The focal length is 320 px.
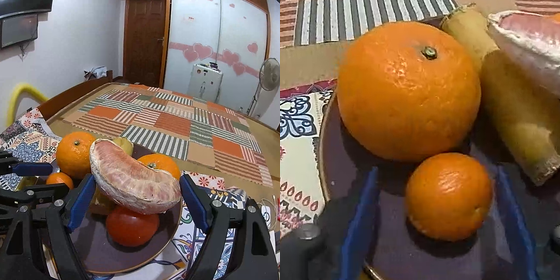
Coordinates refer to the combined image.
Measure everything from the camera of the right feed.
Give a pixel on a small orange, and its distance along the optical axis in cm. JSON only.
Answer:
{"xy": [448, 195], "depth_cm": 12.0}

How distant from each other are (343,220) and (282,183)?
8.7cm

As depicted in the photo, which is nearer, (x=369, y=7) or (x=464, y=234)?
(x=464, y=234)

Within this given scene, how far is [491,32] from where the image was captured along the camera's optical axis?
131 mm

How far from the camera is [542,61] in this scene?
12.0 centimetres

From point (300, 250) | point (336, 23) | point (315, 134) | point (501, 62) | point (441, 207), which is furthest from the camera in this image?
point (336, 23)

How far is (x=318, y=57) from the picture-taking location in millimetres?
455

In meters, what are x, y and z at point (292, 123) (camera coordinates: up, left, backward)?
(0.008, 0.077, -0.181)

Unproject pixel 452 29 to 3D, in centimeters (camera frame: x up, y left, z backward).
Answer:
(6.2, -1.8, -17.0)

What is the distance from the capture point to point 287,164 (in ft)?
0.547

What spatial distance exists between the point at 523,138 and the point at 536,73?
34 mm

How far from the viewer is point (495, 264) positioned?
0.453 ft

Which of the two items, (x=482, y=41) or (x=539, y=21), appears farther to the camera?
(x=482, y=41)

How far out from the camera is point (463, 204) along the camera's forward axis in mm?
121

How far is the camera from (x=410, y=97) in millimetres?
124

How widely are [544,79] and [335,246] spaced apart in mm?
101

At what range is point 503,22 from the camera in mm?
129

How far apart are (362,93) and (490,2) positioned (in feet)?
1.763
